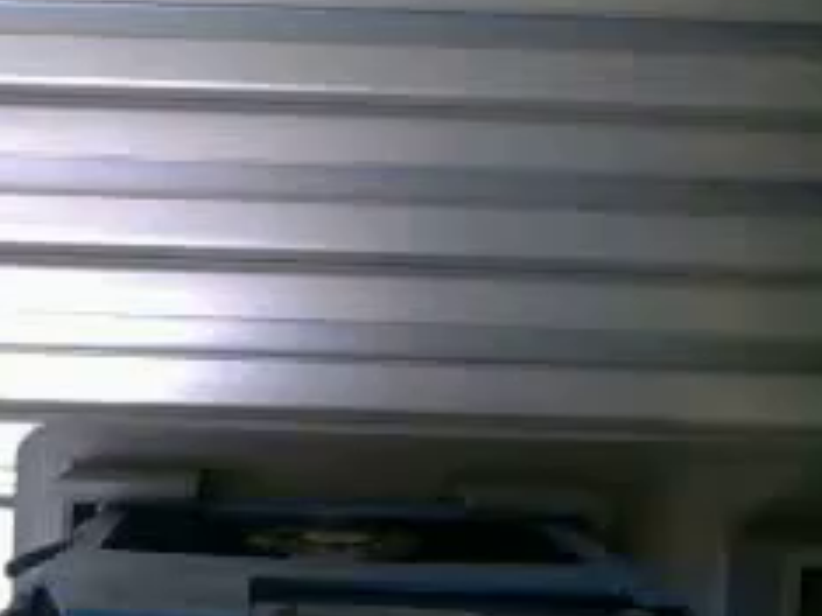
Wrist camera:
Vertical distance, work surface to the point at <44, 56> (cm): 0.0
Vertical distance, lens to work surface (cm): 34.8
